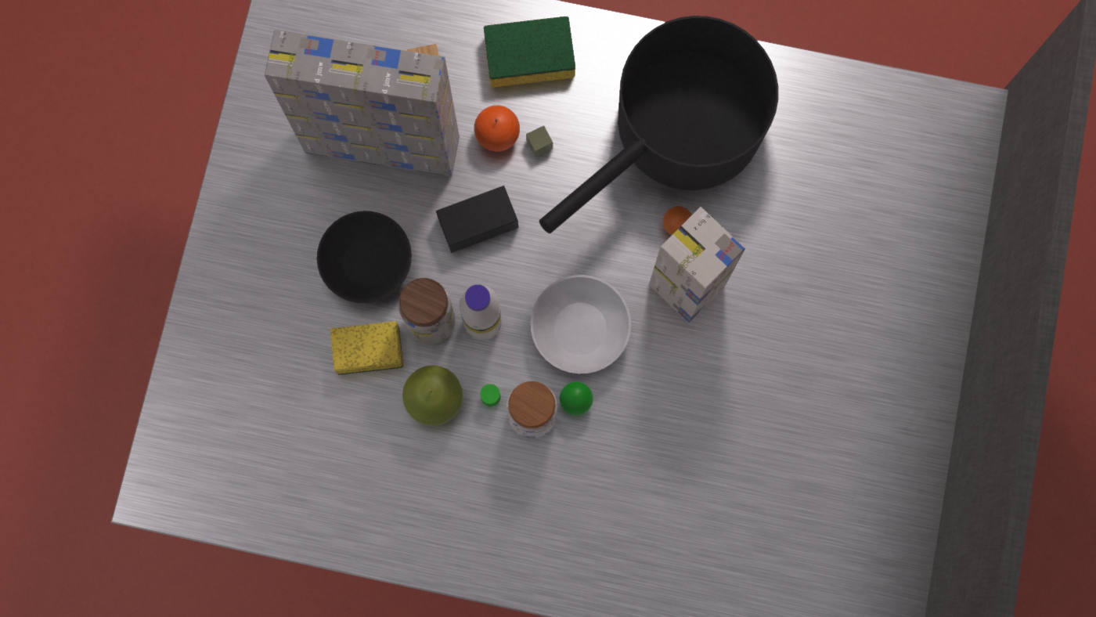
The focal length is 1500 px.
Q1. What's the straight distance from the jar near (531, 409) over to the sponge near (366, 348)? Use a full sentence.
A1. The Euclidean distance from the jar near (531, 409) to the sponge near (366, 348) measures 0.8 ft.

Q2. From the camera, how far is the surface at (52, 92)? Use a full sentence.
A2. The surface at (52, 92) is at a depth of 8.9 ft.

Q3. If I drew a straight line from the cap near (490, 395) to the surface at (52, 92), how long would it be? Use a full sentence.
A3. The segment joining the cap near (490, 395) and the surface at (52, 92) has a length of 4.1 ft.

Q4. Length of the straight line joining the surface at (1093, 555) and the surface at (665, 11)? Use a full sentence.
A4. The distance of the surface at (1093, 555) from the surface at (665, 11) is about 4.0 ft.

Q5. Estimate depth: the cap near (490, 395). Use a full sentence.
A5. The cap near (490, 395) lies at roughly 6.2 ft from the camera.

Q6. how far away is the sponge near (366, 348) from the camera in this shot
Use a full sentence.
A6. The sponge near (366, 348) lies at roughly 6.2 ft from the camera.

Q7. Can you see whether the surface at (665, 11) or the jar near (531, 409) is farther from the camera? Use a full sentence.
A7. Looking at the surface at (665, 11) and the jar near (531, 409), the one further back is the surface at (665, 11).

